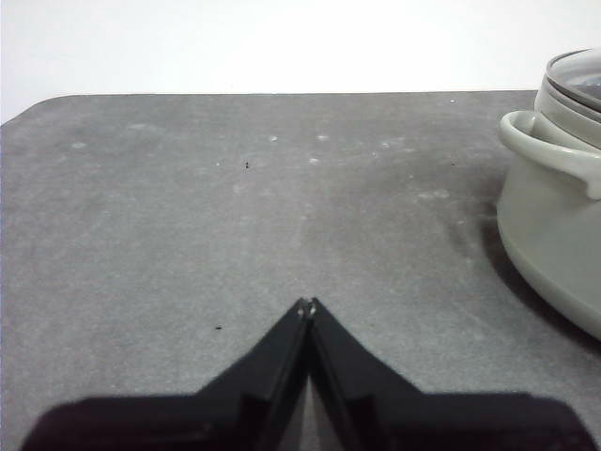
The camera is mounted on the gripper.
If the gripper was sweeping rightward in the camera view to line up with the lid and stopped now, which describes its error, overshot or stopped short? stopped short
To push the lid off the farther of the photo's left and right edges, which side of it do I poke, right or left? right
